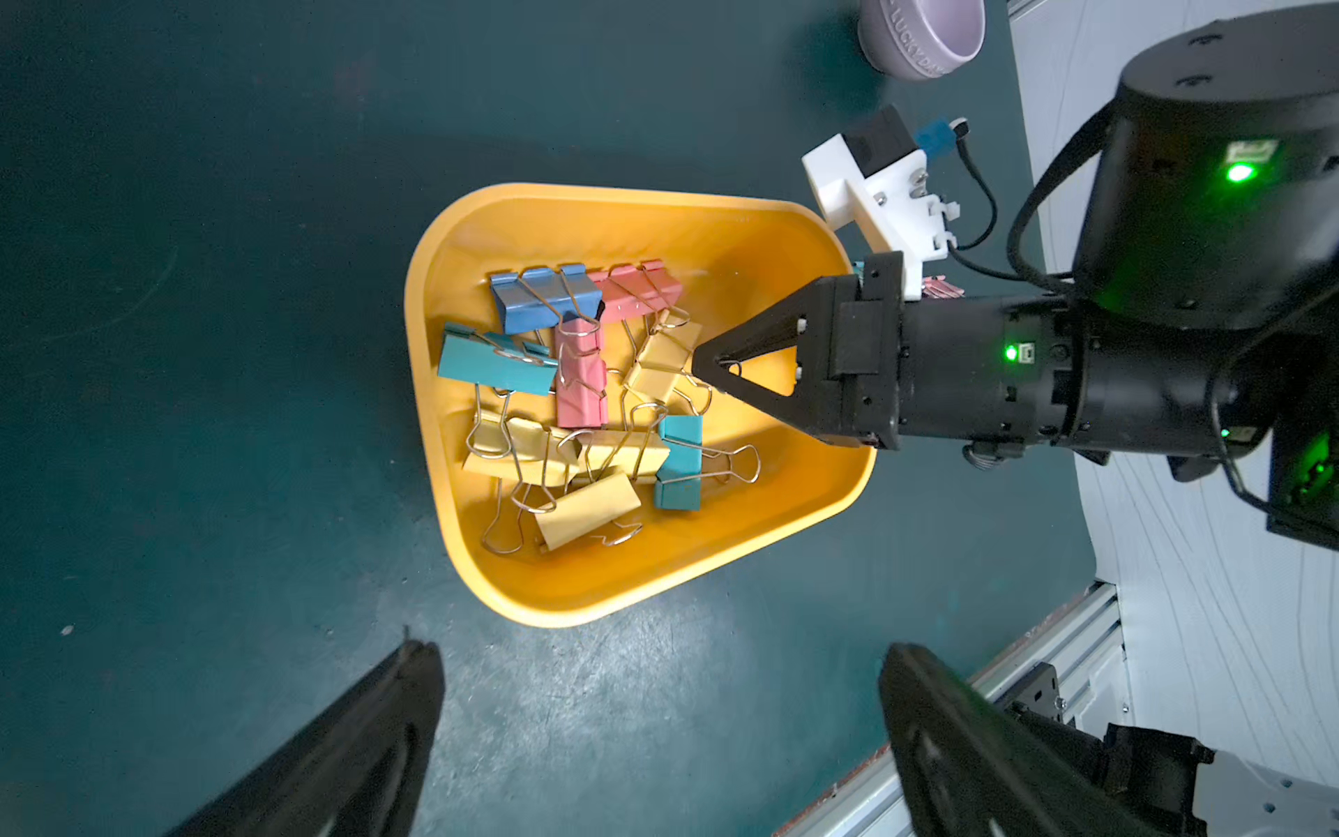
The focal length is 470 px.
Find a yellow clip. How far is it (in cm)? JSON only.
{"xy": [597, 503], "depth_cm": 22.5}
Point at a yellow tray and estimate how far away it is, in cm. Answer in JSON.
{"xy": [741, 248], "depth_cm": 28.2}
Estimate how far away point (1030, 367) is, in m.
0.164
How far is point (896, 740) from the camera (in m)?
0.091
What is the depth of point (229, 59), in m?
0.187
